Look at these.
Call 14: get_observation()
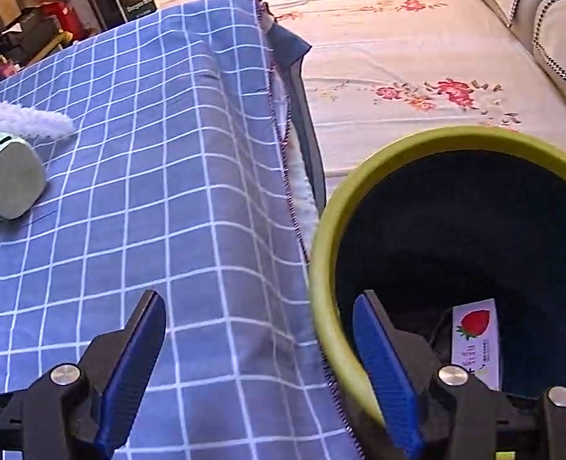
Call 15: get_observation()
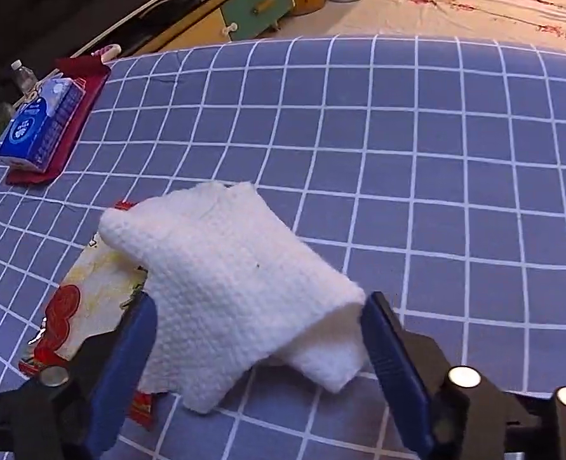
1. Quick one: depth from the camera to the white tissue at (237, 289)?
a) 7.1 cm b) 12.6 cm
b) 12.6 cm
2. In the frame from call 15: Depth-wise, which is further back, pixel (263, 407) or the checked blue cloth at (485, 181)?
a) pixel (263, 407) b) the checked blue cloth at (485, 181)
b) the checked blue cloth at (485, 181)
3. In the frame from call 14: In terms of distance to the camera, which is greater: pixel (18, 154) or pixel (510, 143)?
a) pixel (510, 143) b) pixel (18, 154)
a) pixel (510, 143)
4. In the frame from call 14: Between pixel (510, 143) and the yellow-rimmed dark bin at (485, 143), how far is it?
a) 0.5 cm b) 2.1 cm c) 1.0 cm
b) 2.1 cm
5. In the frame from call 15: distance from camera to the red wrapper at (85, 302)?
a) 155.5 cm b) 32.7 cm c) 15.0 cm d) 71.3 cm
c) 15.0 cm
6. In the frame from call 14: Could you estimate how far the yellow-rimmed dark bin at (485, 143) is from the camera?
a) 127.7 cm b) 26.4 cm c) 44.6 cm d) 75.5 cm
b) 26.4 cm
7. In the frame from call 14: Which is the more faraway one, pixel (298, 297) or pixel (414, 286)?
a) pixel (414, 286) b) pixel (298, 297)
a) pixel (414, 286)
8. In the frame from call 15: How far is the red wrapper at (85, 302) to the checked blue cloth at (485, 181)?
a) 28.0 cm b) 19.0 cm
b) 19.0 cm
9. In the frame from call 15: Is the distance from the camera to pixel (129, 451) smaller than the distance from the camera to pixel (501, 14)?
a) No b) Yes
b) Yes
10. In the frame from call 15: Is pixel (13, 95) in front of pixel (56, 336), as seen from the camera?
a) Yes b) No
b) No
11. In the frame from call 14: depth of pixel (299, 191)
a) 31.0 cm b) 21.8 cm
a) 31.0 cm
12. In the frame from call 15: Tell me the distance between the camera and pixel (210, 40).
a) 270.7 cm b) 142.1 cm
b) 142.1 cm
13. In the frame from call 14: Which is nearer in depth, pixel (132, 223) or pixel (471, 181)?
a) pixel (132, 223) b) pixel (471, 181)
a) pixel (132, 223)
